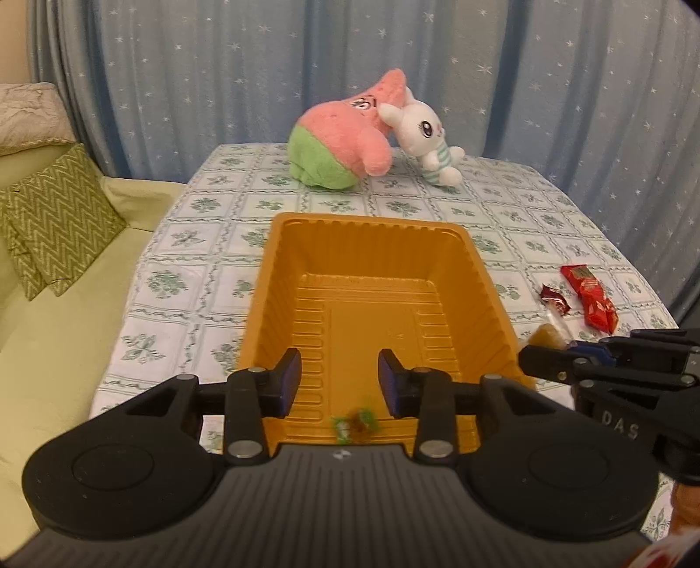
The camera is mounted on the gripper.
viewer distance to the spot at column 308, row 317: 31.7 centimeters
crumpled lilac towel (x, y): crumpled lilac towel not visible
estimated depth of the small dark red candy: 33.8 centimeters
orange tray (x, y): column 489, row 301
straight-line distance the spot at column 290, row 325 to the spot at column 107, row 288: 75.8 centimeters
